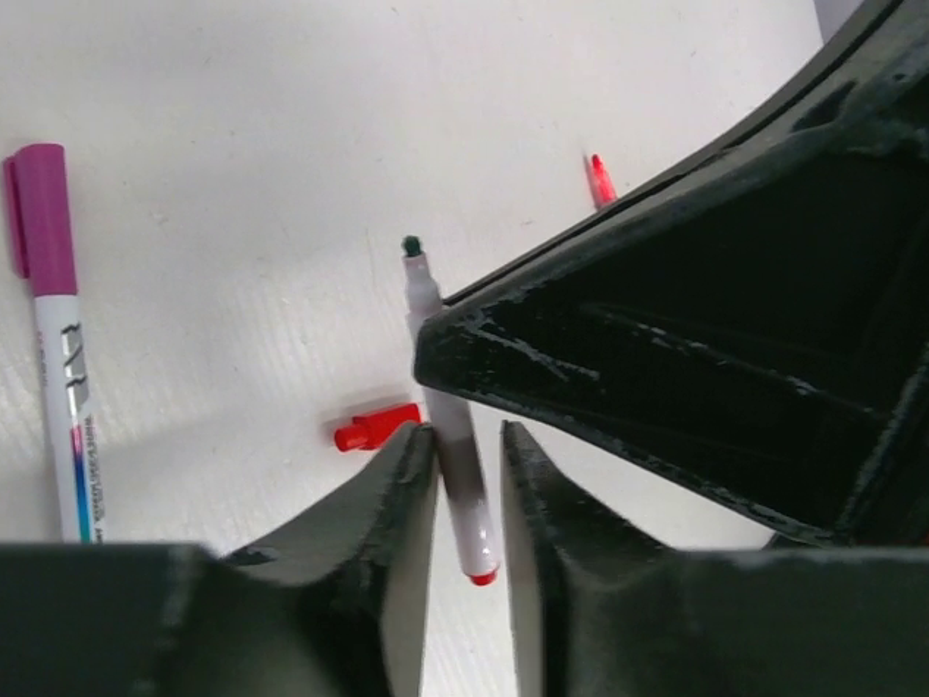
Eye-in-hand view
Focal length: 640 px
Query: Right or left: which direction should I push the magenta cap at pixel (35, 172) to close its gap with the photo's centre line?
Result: right
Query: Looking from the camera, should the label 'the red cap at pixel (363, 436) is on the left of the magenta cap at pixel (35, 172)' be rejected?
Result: yes
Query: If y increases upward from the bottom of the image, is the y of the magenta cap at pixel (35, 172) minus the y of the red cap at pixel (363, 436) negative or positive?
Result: positive
